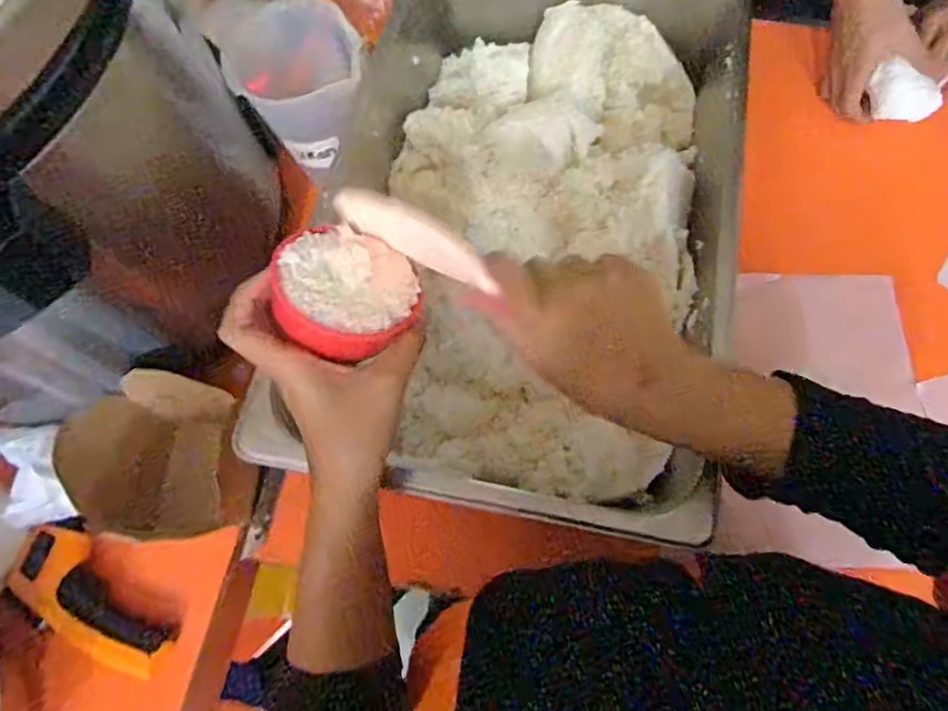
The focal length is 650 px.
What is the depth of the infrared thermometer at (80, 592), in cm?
51.9
